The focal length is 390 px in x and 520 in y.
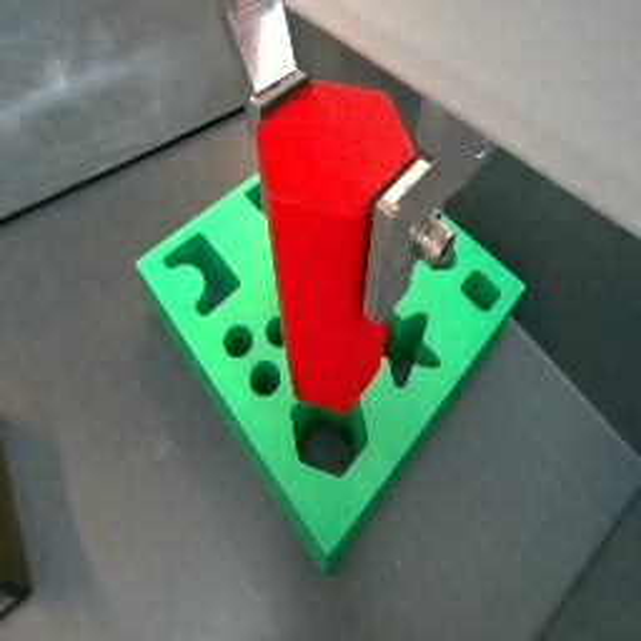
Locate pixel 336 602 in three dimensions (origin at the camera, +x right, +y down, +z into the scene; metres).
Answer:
(0.016, 0.142, 0.261)

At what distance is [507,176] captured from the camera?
346 millimetres

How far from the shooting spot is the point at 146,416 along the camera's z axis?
315mm

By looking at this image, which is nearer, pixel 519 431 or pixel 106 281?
pixel 519 431

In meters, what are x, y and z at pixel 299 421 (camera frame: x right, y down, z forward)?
(-0.010, 0.056, 0.289)

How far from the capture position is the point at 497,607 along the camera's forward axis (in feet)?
0.860

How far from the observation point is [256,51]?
13.1 centimetres

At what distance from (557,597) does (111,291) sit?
1.340 ft

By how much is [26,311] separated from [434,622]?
392mm

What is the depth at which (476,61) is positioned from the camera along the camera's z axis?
6.8 cm

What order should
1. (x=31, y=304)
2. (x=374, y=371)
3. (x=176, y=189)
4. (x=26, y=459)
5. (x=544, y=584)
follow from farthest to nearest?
(x=176, y=189)
(x=31, y=304)
(x=26, y=459)
(x=544, y=584)
(x=374, y=371)

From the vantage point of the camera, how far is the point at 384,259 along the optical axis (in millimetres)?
116

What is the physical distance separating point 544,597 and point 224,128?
47.3cm

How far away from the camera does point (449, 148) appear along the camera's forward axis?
99mm

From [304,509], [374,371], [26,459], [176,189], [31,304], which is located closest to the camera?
[374,371]

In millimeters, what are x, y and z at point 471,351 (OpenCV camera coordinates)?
(119, 18, 291)

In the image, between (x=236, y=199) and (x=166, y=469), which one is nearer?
(x=166, y=469)

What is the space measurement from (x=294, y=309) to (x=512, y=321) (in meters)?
0.295

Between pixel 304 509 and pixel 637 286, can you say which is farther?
pixel 637 286

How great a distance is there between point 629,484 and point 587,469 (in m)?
0.032

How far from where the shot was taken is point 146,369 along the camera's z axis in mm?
334

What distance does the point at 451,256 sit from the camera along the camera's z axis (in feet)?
1.135

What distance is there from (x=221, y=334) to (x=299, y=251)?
0.178 meters
